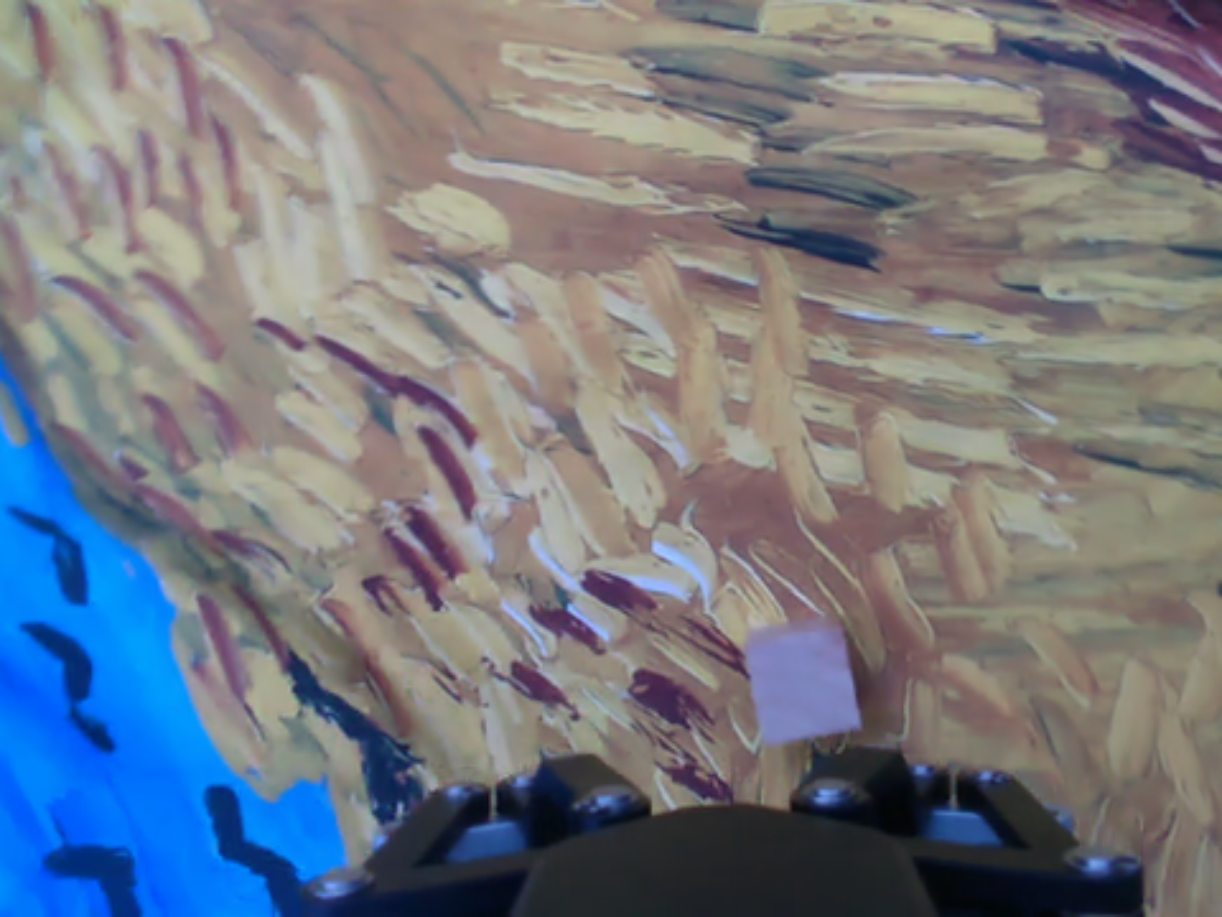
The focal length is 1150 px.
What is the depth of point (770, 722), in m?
0.342
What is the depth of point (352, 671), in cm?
37.2
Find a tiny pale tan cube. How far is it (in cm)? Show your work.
Position in the image: (800, 681)
Endpoints: (794, 623), (815, 738)
Span in pixels = √((815 − 794)² + (738 − 623)²) = 117 px
Real span ≈ 3.4 cm
Distance from the camera = focal length × real span / span in pixels = 1150 × 3.4 / 117 = 33.4 cm
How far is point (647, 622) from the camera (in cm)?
37.0
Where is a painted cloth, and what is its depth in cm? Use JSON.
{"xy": [989, 383], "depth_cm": 36.6}
